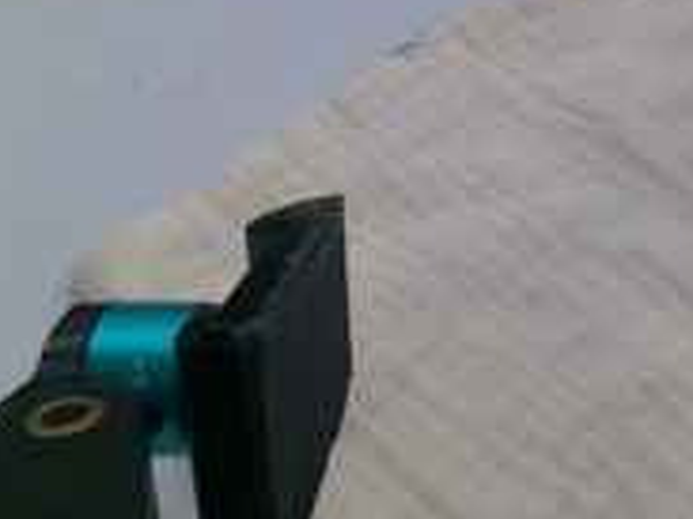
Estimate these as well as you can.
is the spot at pixel (263, 414) nearer to camera compared to the spot at pixel (585, 191)
Answer yes or no. Answer: Yes
Which one is farther, camera-wise: the spot at pixel (130, 392) or the cloth @ (588, 145)? Answer in a sentence. Answer: The cloth @ (588, 145) is further away.
Between the spot at pixel (380, 494) and the spot at pixel (70, 54), which is nearer the lens? Answer in a sentence. Answer: The spot at pixel (380, 494) is the nearer one.
how far away is the spot at pixel (645, 490) from the camera in this shot
Give it in millimeters. Tell me briefly. Answer: About 178 millimetres.
What's the z-distance of the spot at pixel (357, 437) from the camera, in millimeters? Tell me briefly. Answer: Approximately 186 millimetres.
Calculate the distance from the spot at pixel (70, 54) to the cloth @ (588, 145). Give it in millimeters. Tell me briefly. Answer: 159 millimetres or so.
